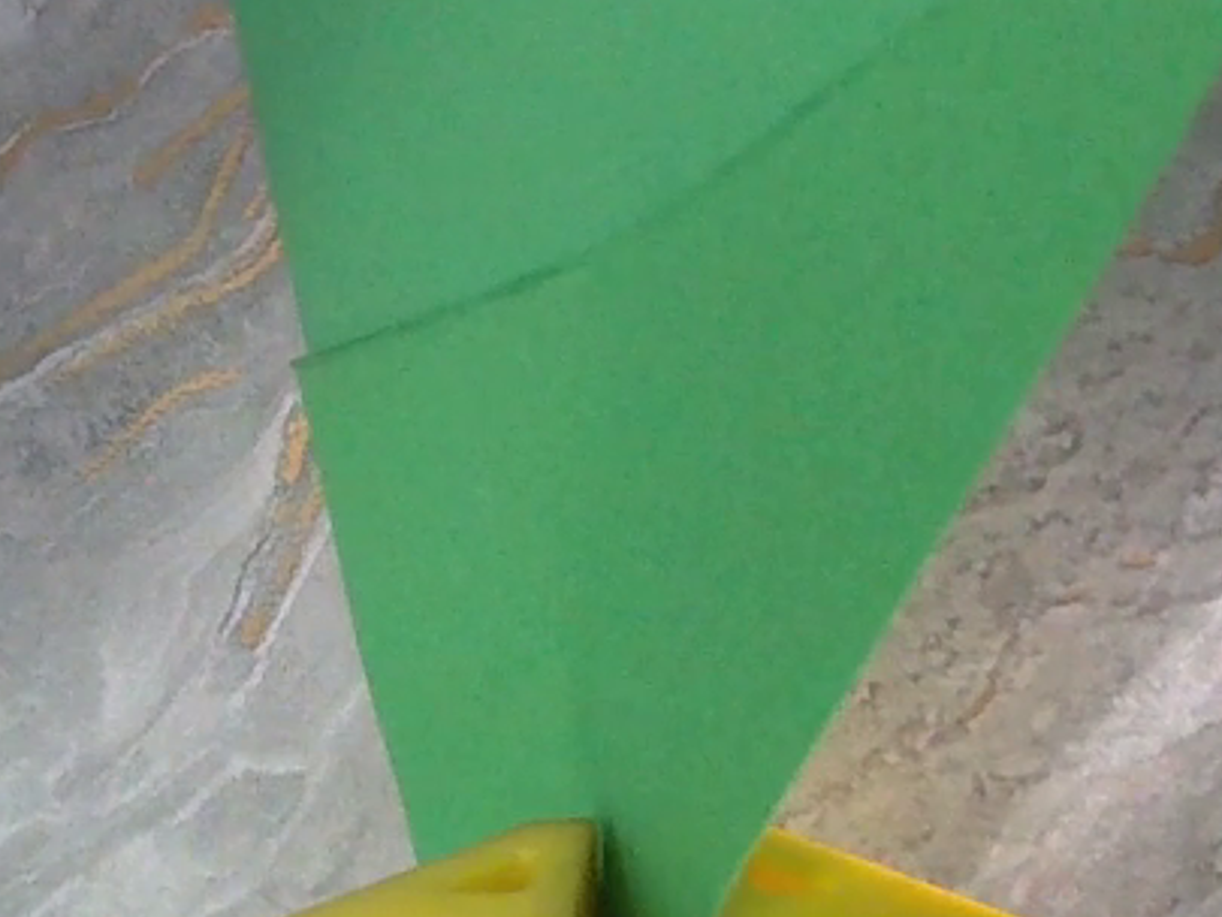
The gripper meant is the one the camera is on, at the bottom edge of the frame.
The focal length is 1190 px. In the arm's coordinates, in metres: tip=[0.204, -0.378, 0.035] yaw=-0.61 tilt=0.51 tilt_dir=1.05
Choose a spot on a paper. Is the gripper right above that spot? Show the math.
Paper: at (665, 318)
Going straight down, the gripper lands at: (634, 884)
Offset right in the picture ≈ 0.002 m
Offset up in the picture ≈ 0.044 m
Picture right, in the arm's axes = (cos(yaw), sin(yaw)) = (cos(-0.61), sin(-0.61)) = (0.820, -0.573)
Picture up, in the arm's axes = (-sin(yaw), cos(yaw)) = (0.573, 0.820)
Move = offset right × picture right + offset up × picture up = 0.002 × (0.820, -0.573) + 0.044 × (0.573, 0.820) = (0.027, 0.035) m
Target = tip + move = (0.204, -0.378) + (0.027, 0.035) = (0.231, -0.343) m
Length of the move = √(0.027² + 0.035²) = 0.044 m
Lined up (within 0.02 m)? 0.044 ≥ 0.02, so no
